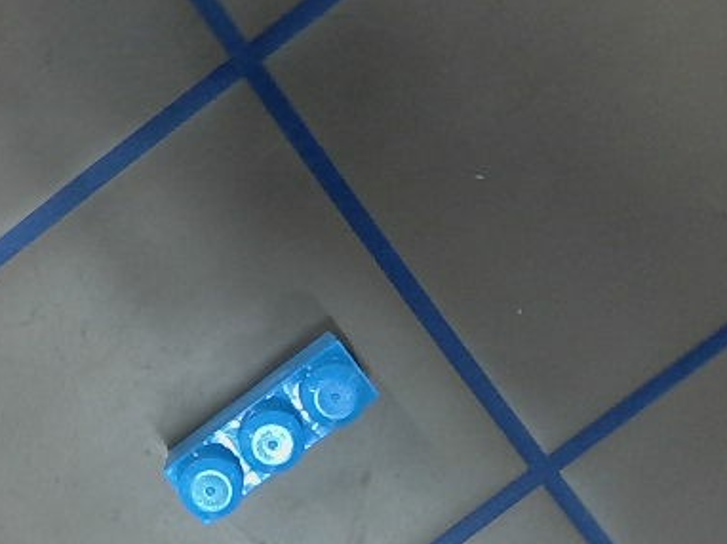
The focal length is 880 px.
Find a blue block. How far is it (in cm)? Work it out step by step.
Location: (320, 390)
Edges: (179, 497), (355, 363)
Apparent span = √((355 - 179)² + (497 - 363)²) = 221 px
Real span ≈ 9.7 cm
Distance = focal length × real span / apparent span = 880 × 9.7 / 221 = 38.6 cm
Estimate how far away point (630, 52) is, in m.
0.400
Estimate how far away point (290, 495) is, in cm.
41.9
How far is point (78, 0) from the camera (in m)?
0.384
